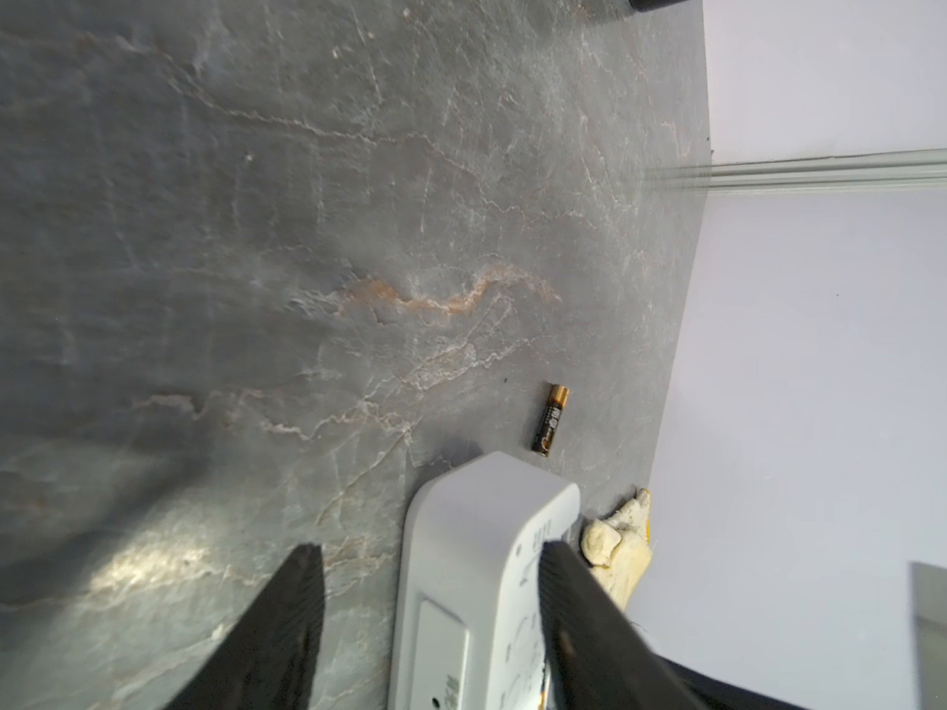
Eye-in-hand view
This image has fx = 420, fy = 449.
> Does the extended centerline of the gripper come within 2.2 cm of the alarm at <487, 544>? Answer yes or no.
No
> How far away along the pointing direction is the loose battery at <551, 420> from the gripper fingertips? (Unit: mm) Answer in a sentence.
Along where the gripper points, the separation between its tips and the loose battery at <551, 420> is 148 mm.
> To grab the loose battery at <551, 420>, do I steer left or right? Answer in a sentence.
With the gripper as reference, the loose battery at <551, 420> sits to the right.
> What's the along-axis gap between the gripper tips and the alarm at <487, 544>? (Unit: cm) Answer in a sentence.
The approach depth from the fingertips to the alarm at <487, 544> is about 3.6 cm.
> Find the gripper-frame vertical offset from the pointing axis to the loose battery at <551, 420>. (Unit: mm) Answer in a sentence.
In the end effector's frame, the vertical correction needed to align with the loose battery at <551, 420> is 78 mm down.
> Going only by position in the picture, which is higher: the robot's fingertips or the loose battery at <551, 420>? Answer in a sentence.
In the picture, the loose battery at <551, 420> appears higher than the robot's fingertips.
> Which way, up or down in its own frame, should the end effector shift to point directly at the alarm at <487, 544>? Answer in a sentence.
In the gripper's frame, the vertical direction toward the alarm at <487, 544> is down.
